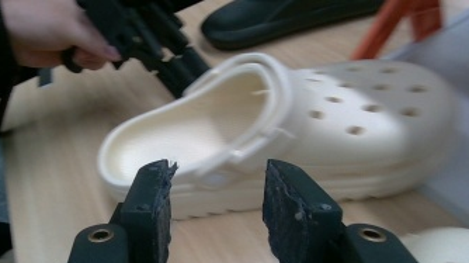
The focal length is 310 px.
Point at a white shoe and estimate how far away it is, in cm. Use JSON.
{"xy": [354, 120], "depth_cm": 20.3}
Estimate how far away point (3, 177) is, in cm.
33.9
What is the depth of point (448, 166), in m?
0.228
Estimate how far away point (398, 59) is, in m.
0.305
